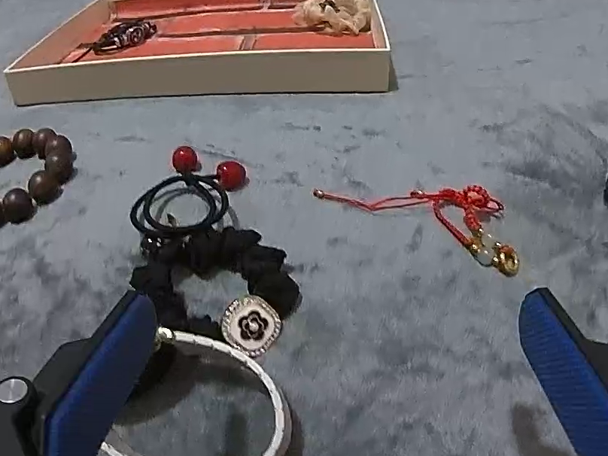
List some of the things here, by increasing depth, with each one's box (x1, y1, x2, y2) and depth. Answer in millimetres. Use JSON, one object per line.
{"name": "black scrunchie", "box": [129, 227, 300, 340], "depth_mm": 196}
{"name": "red string bracelet", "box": [313, 185, 519, 276], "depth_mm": 226}
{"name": "black hair tie", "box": [129, 172, 230, 255], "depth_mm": 248}

